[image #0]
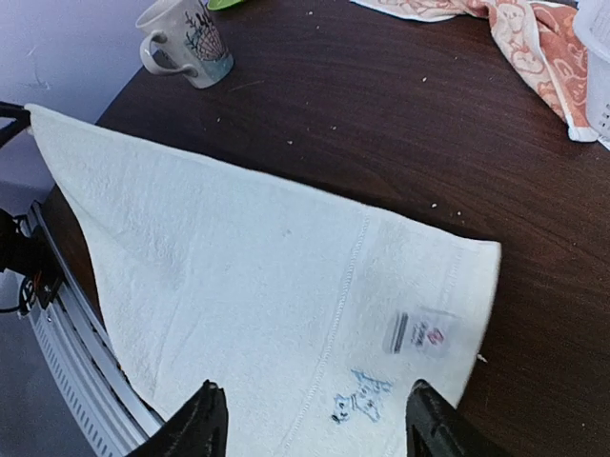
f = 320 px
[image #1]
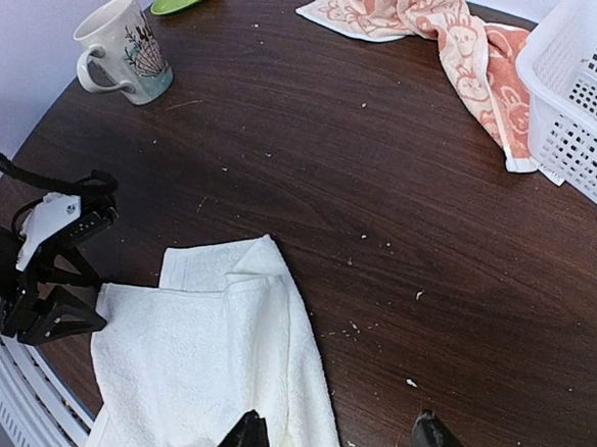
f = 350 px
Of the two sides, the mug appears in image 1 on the left.
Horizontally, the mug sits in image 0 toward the left.
